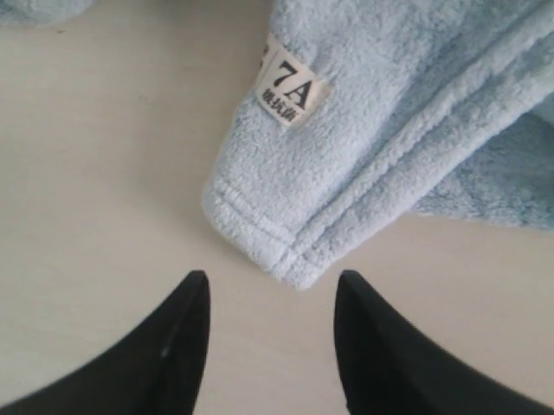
[INFO] the tag at (288,91) camera range (inches): 5.9
[INFO] gripper-frame in-plane gripper move to the tag at (288,91) (inches; count right and up as positive): (0.2, 2.0)
